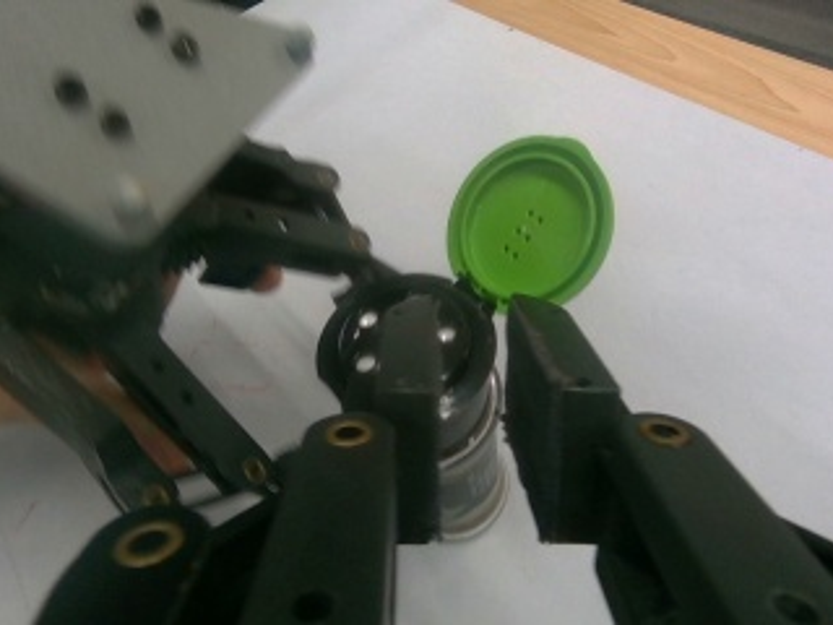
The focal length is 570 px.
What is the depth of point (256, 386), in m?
0.249
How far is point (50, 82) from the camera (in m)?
0.087
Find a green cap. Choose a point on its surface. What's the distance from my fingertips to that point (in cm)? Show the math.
Where the fingertips would meet: at (465, 345), depth ≈ 11.2 cm
Green cap: at (529, 220), depth ≈ 13.0 cm
Forward = object depth - fingertip depth = 13.0 - 11.2 = 1.8 cm
Right of the fingertips ≈ 1.6 cm
Down from the fingertips ≈ -2.8 cm
Total distance = √(forward² + right² + down²) = √(1.8² + 1.6² + (-2.8)²) = 3.7 cm
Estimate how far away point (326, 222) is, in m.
0.173
